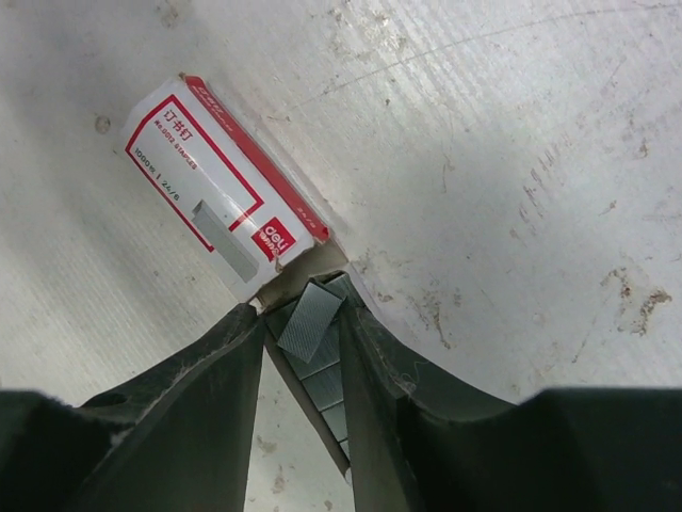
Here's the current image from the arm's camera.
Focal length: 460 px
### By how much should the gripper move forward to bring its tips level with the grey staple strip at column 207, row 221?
1.8 cm in the pointing direction.

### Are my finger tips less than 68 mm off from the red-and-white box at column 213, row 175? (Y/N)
Y.

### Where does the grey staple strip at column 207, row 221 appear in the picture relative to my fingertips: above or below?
In the picture, the grey staple strip at column 207, row 221 is above the fingertips.

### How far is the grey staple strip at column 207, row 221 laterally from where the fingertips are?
Around 2.8 cm left.

